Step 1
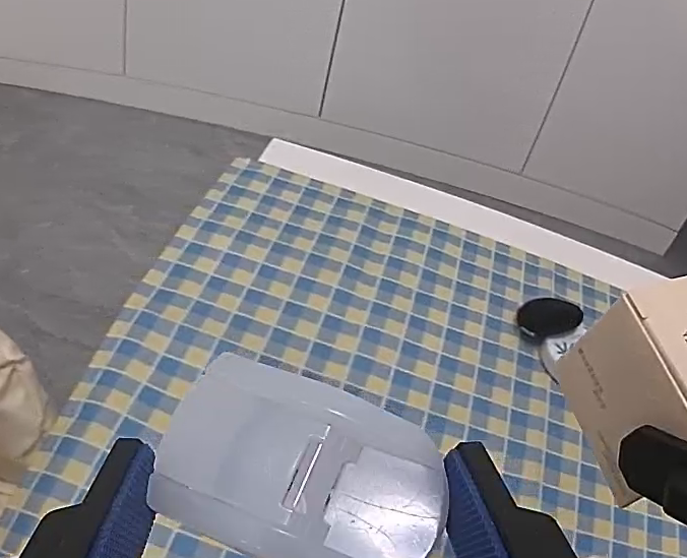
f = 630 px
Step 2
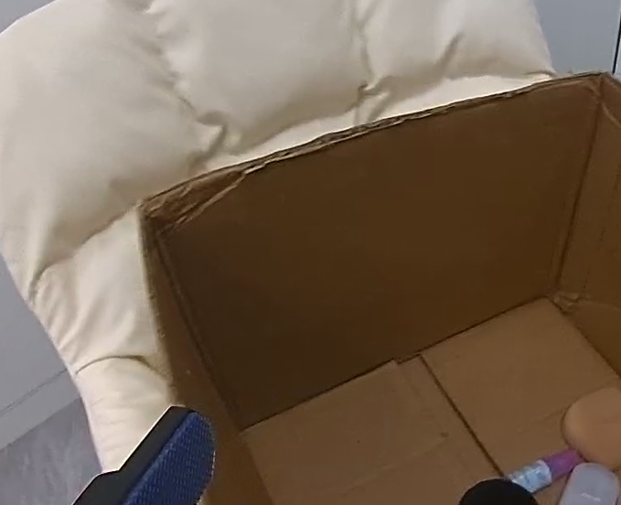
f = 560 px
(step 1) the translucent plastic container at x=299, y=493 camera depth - 10.7 centimetres
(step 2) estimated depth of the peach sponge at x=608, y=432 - 33.9 centimetres
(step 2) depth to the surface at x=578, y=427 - 34.7 centimetres
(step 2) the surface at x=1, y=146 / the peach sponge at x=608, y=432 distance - 46.4 centimetres
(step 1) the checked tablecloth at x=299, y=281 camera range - 46.4 centimetres
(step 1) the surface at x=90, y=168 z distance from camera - 121.9 centimetres
